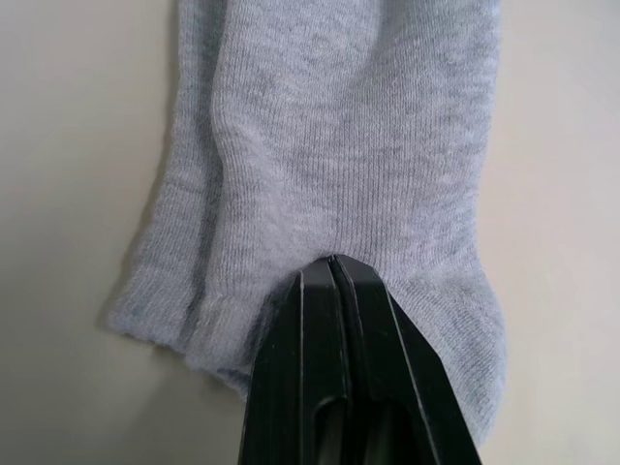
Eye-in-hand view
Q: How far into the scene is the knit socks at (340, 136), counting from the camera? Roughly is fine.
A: 0.10 m
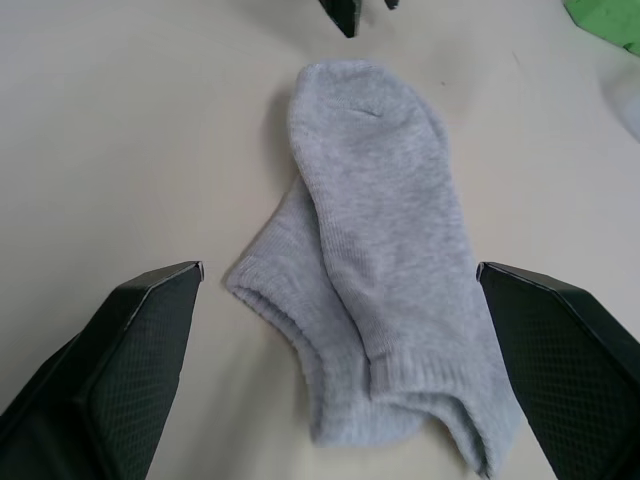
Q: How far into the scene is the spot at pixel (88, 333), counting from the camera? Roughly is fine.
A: 0.06 m
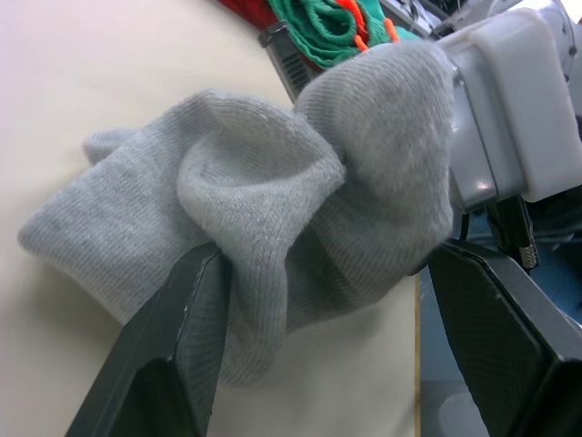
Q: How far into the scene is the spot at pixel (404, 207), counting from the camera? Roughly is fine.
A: 0.08 m
